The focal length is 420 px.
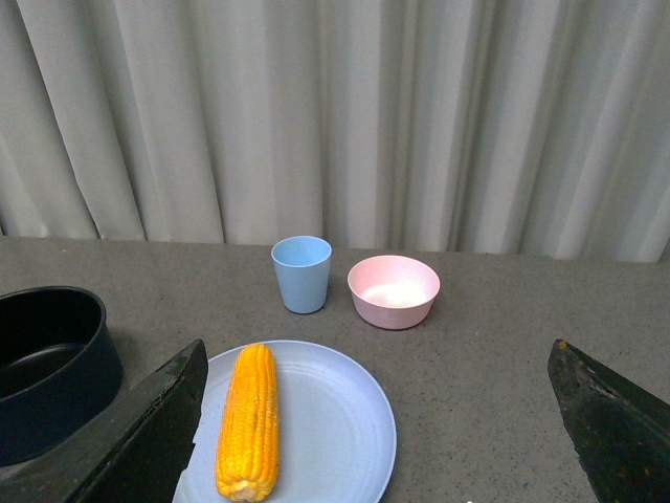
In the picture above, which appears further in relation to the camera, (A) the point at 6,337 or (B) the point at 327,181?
(B) the point at 327,181

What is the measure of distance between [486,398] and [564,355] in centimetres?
38.0

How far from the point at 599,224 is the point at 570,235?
0.196 ft

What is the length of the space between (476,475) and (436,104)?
19.14 inches

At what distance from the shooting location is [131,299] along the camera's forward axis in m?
0.599

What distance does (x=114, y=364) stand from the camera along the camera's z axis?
44.7 centimetres

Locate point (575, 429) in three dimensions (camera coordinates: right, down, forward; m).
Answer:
(0.052, 0.037, 0.090)

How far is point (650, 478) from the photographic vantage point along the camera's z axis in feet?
0.235

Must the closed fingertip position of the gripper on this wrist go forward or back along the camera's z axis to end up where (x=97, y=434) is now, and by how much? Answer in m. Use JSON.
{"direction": "back", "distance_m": 0.032}

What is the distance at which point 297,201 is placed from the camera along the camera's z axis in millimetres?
682

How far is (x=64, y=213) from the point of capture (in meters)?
0.729

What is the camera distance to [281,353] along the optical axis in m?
0.472

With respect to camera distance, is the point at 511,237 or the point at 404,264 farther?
the point at 511,237

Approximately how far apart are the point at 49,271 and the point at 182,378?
72.5 cm

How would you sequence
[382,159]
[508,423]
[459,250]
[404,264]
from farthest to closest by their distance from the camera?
[459,250] → [382,159] → [404,264] → [508,423]

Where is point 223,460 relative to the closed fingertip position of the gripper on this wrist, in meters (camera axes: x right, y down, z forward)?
(-0.097, 0.140, 0.231)

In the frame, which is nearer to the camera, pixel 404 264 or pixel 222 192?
pixel 404 264

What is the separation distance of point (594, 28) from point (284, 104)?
1.418ft

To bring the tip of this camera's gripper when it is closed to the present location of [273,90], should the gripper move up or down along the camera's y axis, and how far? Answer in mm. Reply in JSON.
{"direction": "up", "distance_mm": 258}

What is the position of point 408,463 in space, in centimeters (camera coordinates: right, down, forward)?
(6.6, 18.8, 37.6)

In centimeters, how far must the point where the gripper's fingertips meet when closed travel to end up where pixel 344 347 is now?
41.8

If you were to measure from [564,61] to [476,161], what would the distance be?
0.178 m

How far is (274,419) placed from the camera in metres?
0.375

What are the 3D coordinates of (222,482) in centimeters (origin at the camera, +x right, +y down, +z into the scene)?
(-8.9, 17.7, 32.5)

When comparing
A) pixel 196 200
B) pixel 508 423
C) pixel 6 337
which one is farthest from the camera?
pixel 196 200

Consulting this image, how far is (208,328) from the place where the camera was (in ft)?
1.777

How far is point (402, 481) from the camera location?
362 millimetres
